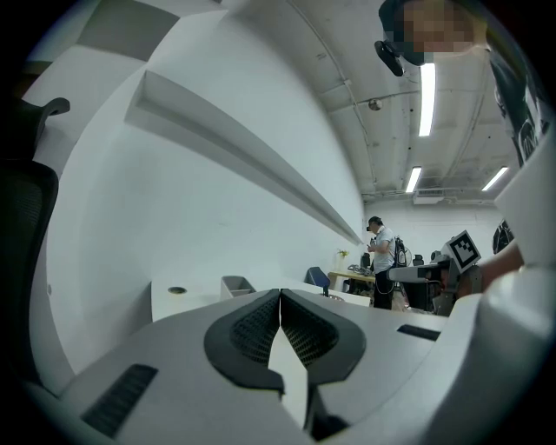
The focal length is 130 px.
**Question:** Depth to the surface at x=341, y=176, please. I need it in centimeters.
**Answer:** 191.4 centimeters.

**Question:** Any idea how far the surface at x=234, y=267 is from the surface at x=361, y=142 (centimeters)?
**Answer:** 315.1 centimeters.

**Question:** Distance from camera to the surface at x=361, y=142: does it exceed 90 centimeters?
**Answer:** Yes.

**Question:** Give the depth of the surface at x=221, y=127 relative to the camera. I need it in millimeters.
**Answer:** 542 millimeters.

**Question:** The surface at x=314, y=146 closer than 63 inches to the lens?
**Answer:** Yes.

